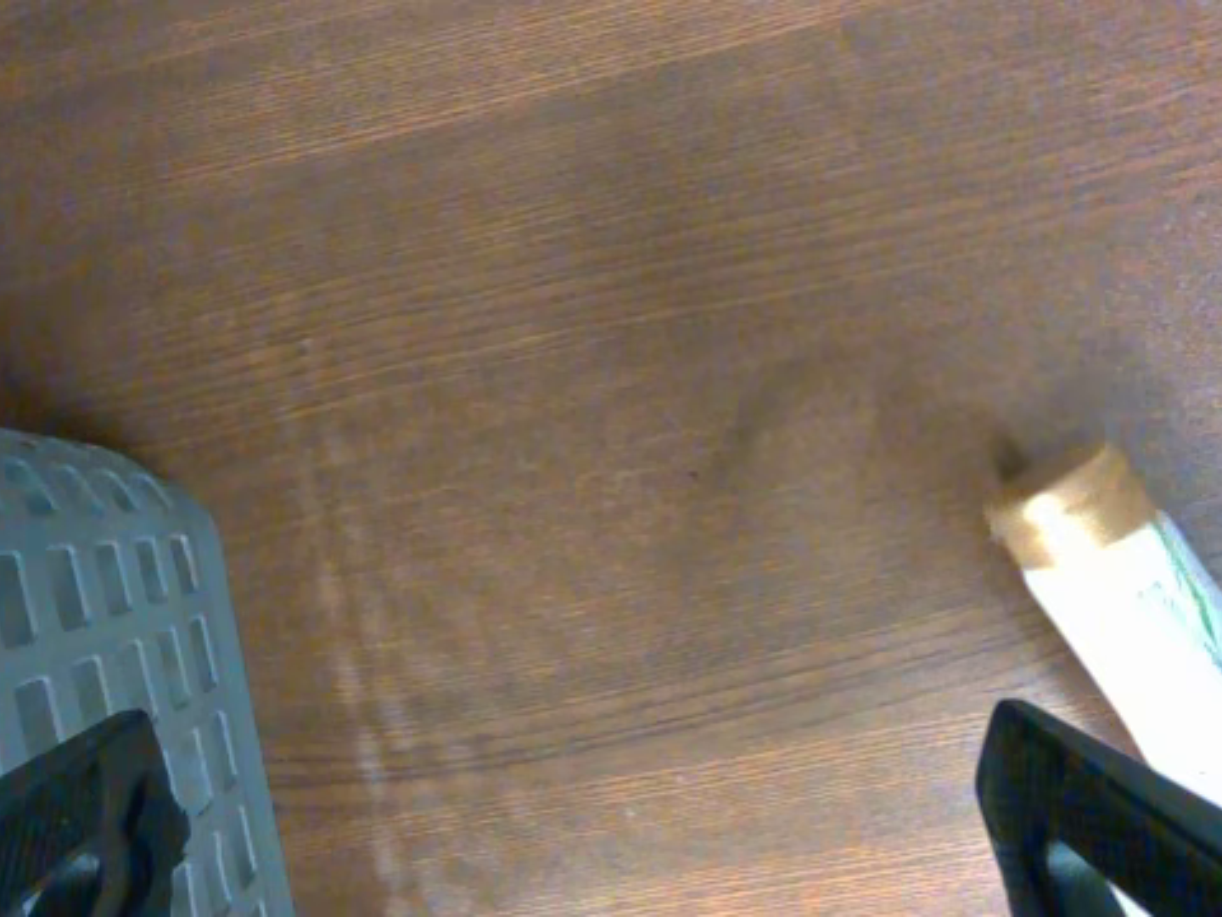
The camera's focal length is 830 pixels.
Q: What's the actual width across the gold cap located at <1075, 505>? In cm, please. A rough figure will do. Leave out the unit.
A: 3
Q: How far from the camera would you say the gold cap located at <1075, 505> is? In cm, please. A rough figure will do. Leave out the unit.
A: 29
